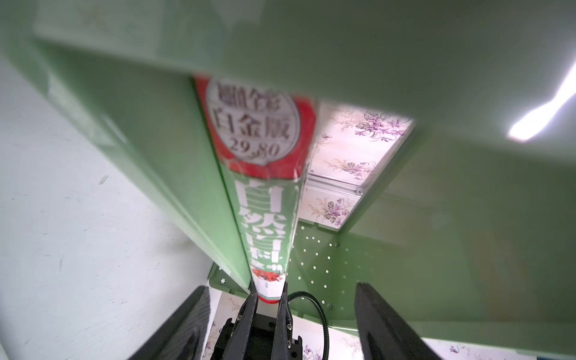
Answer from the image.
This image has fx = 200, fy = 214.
Out of the surface at (352, 228) and the surface at (43, 252), which one is the farther away?
A) the surface at (352, 228)
B) the surface at (43, 252)

A) the surface at (352, 228)

Estimate, in the real 3D scene, the distance from the surface at (96, 229) to the surface at (91, 174).
A) 2.4 cm
B) 4.6 cm

B) 4.6 cm

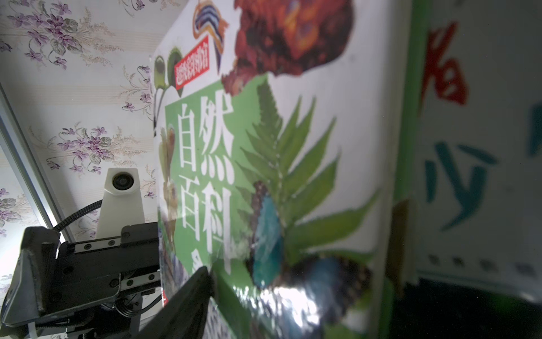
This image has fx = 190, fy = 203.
Out of the surface at (127, 45) and the surface at (253, 242), which one is the farther away?
A) the surface at (253, 242)
B) the surface at (127, 45)

B) the surface at (127, 45)

Estimate, in the real 3D scene, the distance from the surface at (120, 271) to the surface at (127, 45).
A) 22.2 cm
B) 47.6 cm
C) 4.8 cm
D) 10.4 cm

B) 47.6 cm

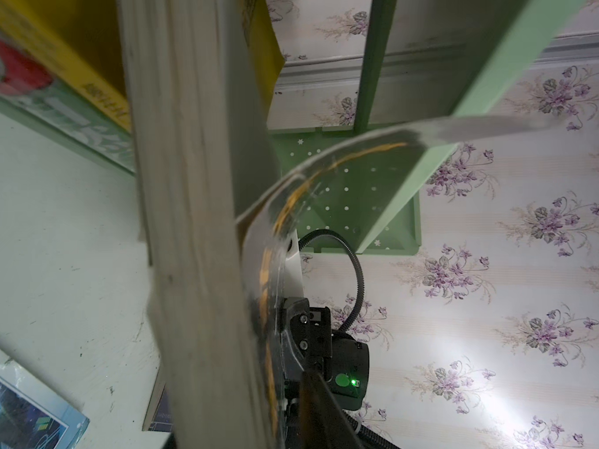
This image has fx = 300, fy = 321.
Out of the surface at (451, 197) and the surface at (108, 265), which one is the farther away?
A) the surface at (108, 265)
B) the surface at (451, 197)

B) the surface at (451, 197)

Estimate, in the real 3D scene, the distance from the surface at (451, 197) to the surface at (532, 81).
A) 25.2 cm
B) 14.7 cm

A) 25.2 cm

